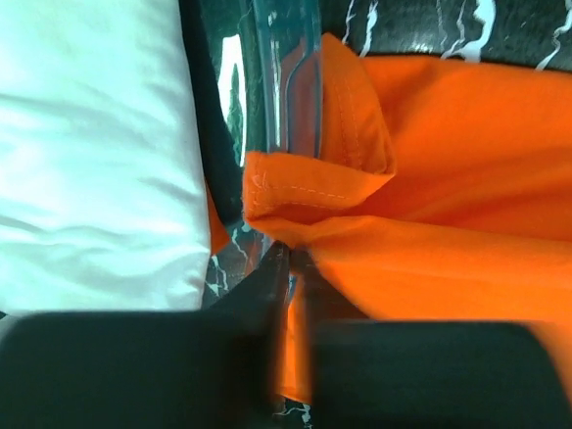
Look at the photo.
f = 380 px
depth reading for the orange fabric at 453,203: 8 in
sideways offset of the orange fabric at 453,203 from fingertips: right: 3 in
